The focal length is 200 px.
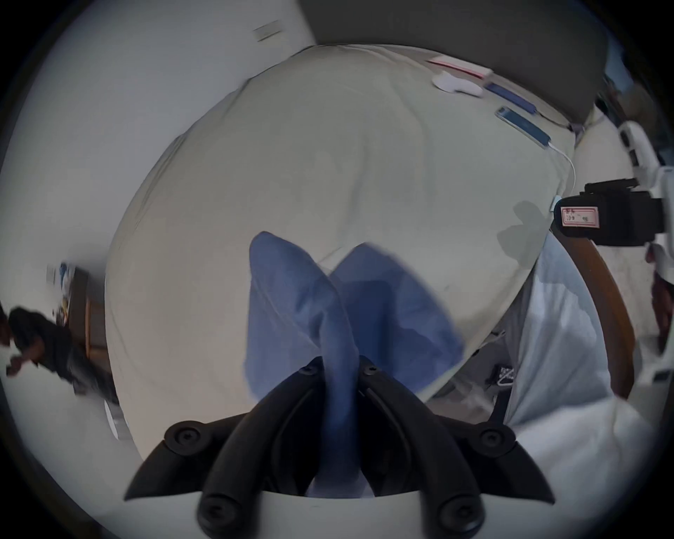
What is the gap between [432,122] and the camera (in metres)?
0.262

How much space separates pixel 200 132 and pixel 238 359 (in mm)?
990

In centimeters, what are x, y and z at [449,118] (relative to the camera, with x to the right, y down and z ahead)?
(20.3, -27.4, 25.5)

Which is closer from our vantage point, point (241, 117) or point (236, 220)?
point (236, 220)

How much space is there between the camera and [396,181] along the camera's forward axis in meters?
0.248

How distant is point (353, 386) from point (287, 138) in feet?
1.465

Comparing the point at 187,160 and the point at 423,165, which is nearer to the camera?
the point at 423,165

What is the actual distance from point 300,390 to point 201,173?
63.6cm

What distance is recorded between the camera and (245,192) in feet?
1.120

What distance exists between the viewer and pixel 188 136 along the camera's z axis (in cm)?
71.2

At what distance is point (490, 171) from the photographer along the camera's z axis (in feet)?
0.681

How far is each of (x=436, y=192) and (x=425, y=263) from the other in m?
0.100

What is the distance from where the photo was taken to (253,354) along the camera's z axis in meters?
0.228

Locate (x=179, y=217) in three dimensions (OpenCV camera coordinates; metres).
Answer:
(-0.427, -0.142, 0.419)

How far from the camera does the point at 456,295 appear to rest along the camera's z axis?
18.4 cm

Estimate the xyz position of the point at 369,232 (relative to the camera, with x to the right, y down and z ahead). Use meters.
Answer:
(0.039, -0.046, 0.237)

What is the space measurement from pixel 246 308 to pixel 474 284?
28.8 cm

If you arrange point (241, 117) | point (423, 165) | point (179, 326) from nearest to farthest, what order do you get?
point (423, 165), point (179, 326), point (241, 117)

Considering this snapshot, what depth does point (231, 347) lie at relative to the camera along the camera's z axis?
0.249 meters

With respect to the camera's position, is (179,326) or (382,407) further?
(179,326)

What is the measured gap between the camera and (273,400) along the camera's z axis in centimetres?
6.3

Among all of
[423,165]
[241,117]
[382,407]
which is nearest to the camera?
[382,407]

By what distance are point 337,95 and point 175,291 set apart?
0.589 meters
